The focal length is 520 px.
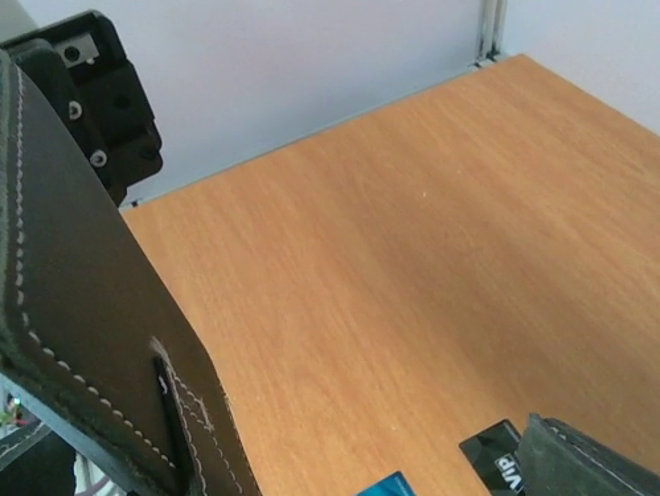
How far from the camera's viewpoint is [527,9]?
83.3 centimetres

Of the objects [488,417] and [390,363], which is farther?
[390,363]

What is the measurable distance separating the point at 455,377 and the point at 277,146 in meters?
0.507

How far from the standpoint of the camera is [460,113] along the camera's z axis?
792 mm

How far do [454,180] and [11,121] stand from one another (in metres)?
0.658

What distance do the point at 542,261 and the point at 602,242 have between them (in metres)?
0.072

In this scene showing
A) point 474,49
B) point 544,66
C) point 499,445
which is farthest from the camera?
point 474,49

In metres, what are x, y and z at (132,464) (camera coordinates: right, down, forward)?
(-0.026, 0.029, 0.066)

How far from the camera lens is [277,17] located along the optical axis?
2.389 ft

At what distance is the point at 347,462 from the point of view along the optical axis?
468 millimetres

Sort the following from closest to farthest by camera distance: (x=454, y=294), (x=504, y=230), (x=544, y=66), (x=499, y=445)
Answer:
(x=499, y=445)
(x=454, y=294)
(x=504, y=230)
(x=544, y=66)

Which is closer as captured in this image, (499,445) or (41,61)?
(41,61)

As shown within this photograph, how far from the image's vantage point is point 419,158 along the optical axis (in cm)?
73.5

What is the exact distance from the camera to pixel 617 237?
23.81 inches

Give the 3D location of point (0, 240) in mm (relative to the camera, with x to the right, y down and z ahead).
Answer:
(-39, -1, 58)

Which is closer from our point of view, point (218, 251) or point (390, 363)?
point (390, 363)

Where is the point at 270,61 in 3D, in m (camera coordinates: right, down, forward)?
(-0.088, -0.274, 0.767)

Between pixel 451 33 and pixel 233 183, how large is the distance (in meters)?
0.449

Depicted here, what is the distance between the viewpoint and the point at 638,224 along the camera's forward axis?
0.613m

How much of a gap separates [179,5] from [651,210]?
624 millimetres

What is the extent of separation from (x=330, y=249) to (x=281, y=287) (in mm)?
79

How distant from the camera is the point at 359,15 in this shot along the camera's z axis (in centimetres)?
78.4

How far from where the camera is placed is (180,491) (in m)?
0.074
